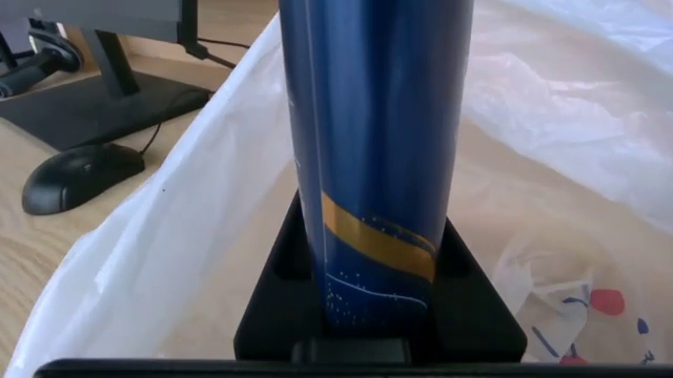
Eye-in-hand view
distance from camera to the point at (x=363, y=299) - 64 mm.
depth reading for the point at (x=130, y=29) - 282 mm.
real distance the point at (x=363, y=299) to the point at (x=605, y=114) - 114 mm.
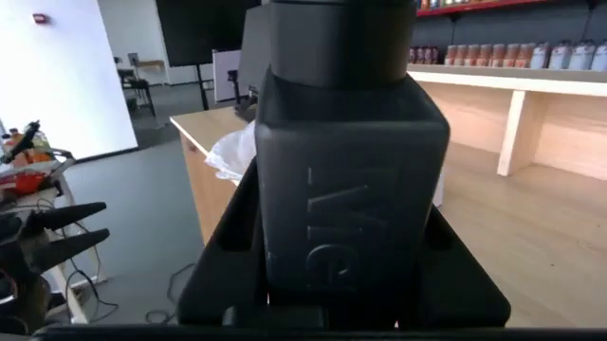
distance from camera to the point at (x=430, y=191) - 60 mm.
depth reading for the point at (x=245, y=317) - 61 mm.
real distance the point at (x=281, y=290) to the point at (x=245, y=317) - 15 mm.
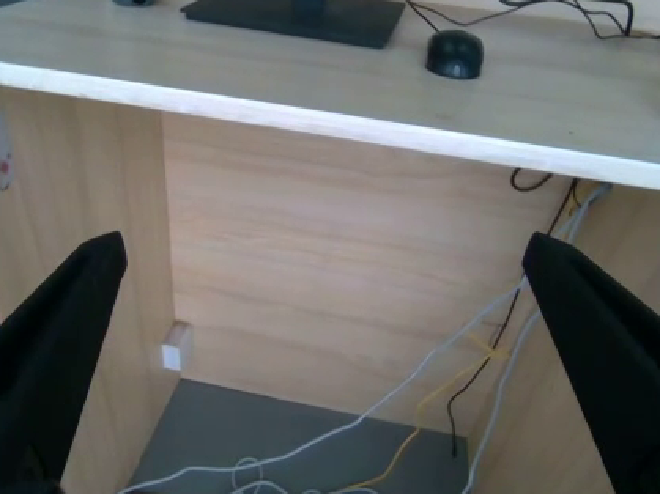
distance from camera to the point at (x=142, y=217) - 893 mm.
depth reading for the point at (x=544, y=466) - 842 mm.
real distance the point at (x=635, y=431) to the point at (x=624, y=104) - 458 mm.
